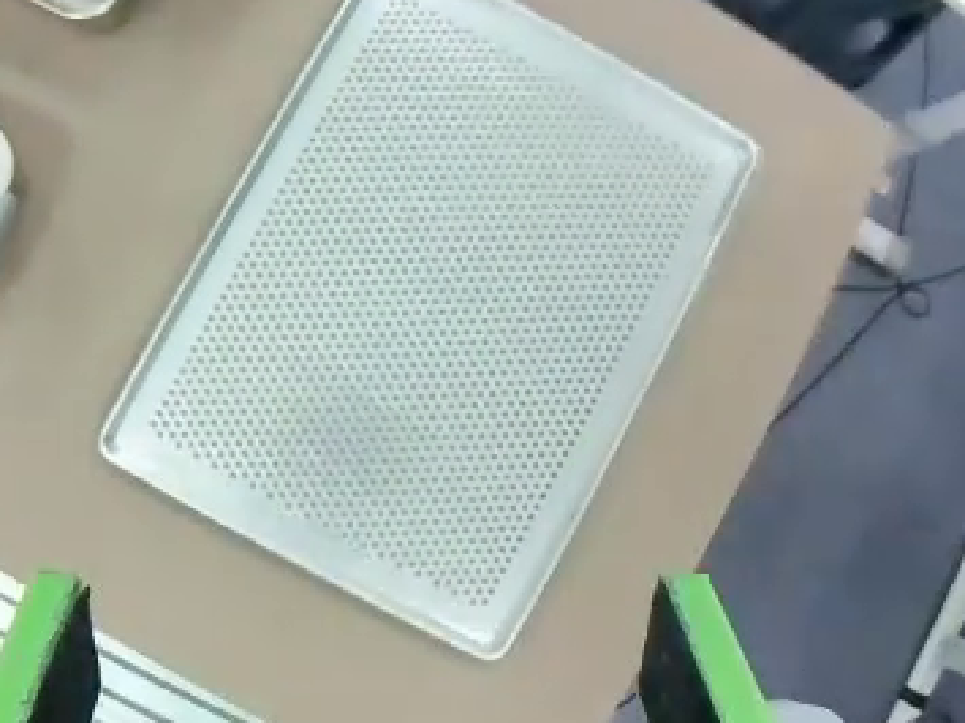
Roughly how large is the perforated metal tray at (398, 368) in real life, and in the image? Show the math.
Real size ≈ 41.0 cm
Edges: (293, 561), (578, 39)
Size in pixels = √((578 − 293)² + (561 − 39)²) = 595 px
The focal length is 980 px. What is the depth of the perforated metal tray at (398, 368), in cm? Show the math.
Distance from the camera = focal length × real size / size in pixels = 980 × 41.0 / 595 = 67.5 cm
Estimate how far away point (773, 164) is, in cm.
66.6
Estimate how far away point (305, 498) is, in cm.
64.3
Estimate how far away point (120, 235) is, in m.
0.651
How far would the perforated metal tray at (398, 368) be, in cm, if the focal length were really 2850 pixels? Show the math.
Distance from the camera = focal length × real size / size in pixels = 2850 × 41.0 / 595 = 196.4 cm
